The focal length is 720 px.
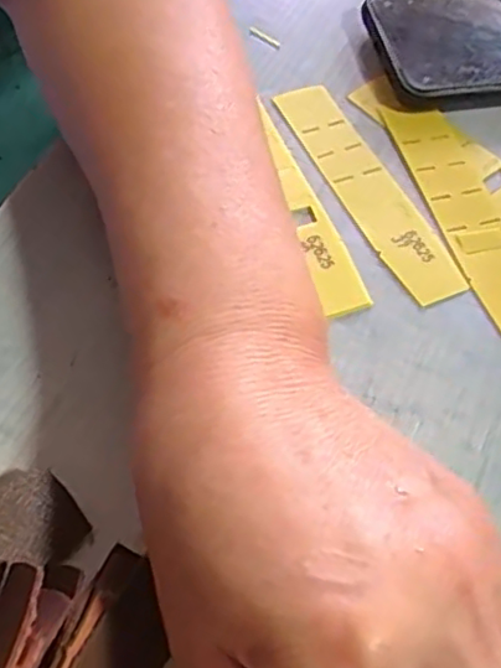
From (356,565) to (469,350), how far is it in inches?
5.31

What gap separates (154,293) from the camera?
192 mm

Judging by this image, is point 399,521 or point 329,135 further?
point 329,135

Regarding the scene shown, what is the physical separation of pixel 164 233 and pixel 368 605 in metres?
0.111

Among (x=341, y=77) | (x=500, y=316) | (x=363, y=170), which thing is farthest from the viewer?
(x=341, y=77)

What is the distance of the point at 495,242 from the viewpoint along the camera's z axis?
11.09 inches

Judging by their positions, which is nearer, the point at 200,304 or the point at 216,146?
the point at 200,304

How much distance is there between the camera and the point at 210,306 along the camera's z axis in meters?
0.186

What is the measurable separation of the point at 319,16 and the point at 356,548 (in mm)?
298

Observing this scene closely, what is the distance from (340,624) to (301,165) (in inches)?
8.31

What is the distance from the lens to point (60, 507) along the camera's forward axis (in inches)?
8.43

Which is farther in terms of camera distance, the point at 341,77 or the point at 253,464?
the point at 341,77

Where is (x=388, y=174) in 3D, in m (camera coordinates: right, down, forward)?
(0.058, -0.067, 0.300)

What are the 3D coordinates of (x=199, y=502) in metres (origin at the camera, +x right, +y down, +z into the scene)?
(-0.011, 0.036, 0.156)

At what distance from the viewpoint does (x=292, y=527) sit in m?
0.146

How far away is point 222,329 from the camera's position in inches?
7.23

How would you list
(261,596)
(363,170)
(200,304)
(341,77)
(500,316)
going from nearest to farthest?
1. (261,596)
2. (200,304)
3. (500,316)
4. (363,170)
5. (341,77)

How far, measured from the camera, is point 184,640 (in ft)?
0.550

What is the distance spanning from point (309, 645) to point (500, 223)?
0.205 m

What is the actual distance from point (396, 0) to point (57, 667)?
1.048ft

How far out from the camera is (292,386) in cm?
17.9

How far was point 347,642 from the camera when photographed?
0.131 meters

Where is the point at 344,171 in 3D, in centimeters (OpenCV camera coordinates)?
(3.9, -6.8, 30.1)
